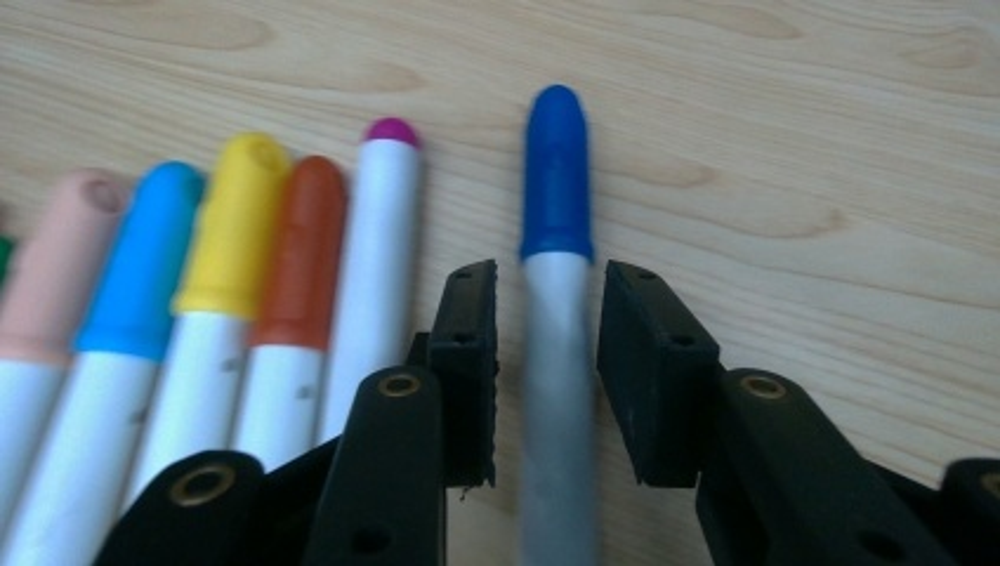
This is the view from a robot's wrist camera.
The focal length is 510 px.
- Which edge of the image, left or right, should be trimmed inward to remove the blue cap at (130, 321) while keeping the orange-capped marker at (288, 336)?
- Left
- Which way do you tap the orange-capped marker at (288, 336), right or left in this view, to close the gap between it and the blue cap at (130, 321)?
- Left
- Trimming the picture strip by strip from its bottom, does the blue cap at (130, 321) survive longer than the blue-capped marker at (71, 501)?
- Yes
